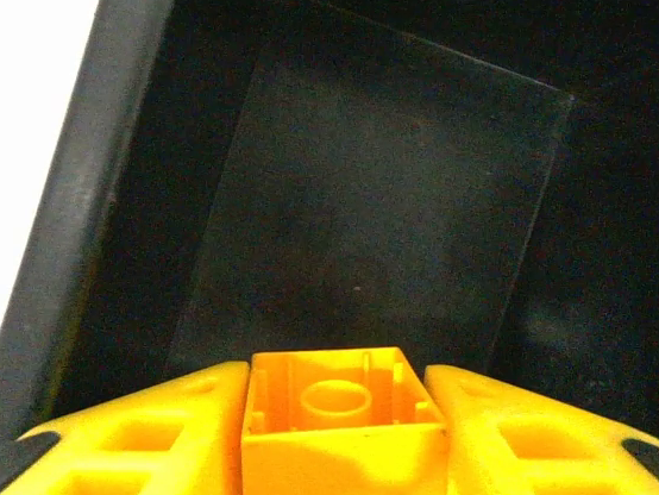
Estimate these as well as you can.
The real-world distance between the black bin located at (63, 199) and pixel (508, 352) is approximately 12.6 cm.
Of pixel (104, 35) and pixel (362, 146), the shallower in depth is pixel (104, 35).
The scene depth at pixel (508, 352) is 14.2 cm.
